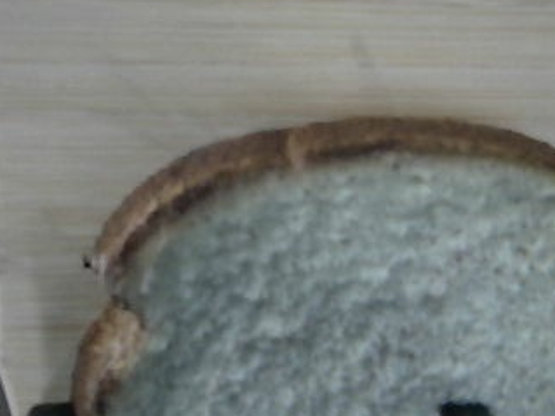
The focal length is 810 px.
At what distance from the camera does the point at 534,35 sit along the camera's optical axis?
142mm

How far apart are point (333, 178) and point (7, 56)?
2.21 inches

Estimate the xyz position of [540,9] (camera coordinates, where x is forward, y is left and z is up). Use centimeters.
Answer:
(14.1, -4.5, 3.4)

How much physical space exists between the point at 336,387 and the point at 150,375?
0.031 metres

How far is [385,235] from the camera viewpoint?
13.3 centimetres

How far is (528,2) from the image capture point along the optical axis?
0.140m

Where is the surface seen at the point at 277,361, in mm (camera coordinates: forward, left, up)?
(137, 0, -25)

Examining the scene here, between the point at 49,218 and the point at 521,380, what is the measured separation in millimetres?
85

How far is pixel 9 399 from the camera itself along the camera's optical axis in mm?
148

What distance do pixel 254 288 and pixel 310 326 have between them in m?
0.012

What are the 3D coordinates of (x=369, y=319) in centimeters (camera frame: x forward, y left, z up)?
(13.7, -1.5, -1.8)

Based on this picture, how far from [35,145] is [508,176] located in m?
0.077

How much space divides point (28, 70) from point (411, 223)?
6.7 cm

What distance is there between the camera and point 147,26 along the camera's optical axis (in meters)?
0.130

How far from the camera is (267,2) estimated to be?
0.433 ft

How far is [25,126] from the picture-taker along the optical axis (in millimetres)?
131

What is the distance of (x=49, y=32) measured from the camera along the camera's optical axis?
0.127 metres

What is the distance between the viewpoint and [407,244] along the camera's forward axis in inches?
5.28
